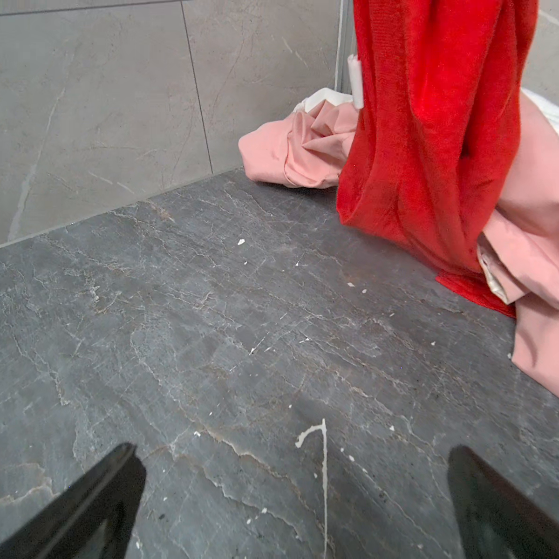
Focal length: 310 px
Pointing the fingers straight at the cloth at (433, 121) calls for a shift of 0.077 metres right and 0.083 metres up.
Along the gripper's pointing direction, the cloth at (433, 121) lies ahead of the fingertips by 0.124 metres.
